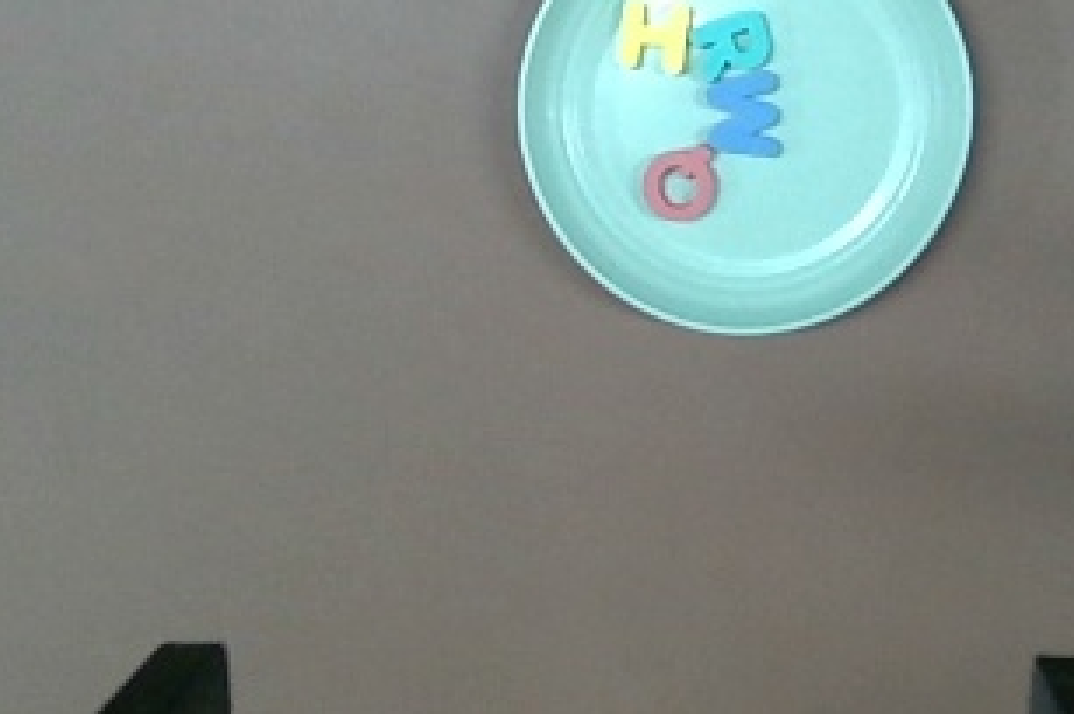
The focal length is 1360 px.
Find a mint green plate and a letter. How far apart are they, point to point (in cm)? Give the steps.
Mint green plate: pixel (813, 229), depth: about 62.0 cm
Letter: pixel (641, 36), depth: about 61.2 cm
Offset across the image: about 11.6 cm
Depth offset = 62.0 - 61.2 = 0.8 cm
Straight-line distance = sqrt(offset across the image^2 + depth offset^2) = sqrt(11.6^2 + 0.8^2) = 11.6 cm
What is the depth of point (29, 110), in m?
0.638
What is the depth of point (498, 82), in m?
0.625
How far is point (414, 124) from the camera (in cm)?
63.0
